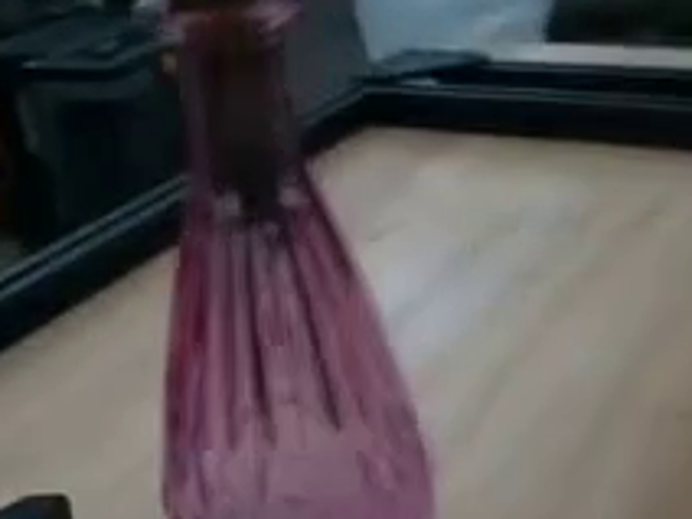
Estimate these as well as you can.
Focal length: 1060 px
**Question:** Determine whether pixel (37, 102) is located at a distance greater than 5000 mm from the camera. (yes/no)
**Answer:** No.

**Question:** Determine whether pixel (491, 151) is located at a distance greater than 300 mm from the camera. (yes/no)
**Answer:** Yes.

**Question:** Determine whether pixel (298, 324) is located at a distance greater than 500 mm from the camera. (yes/no)
**Answer:** No.

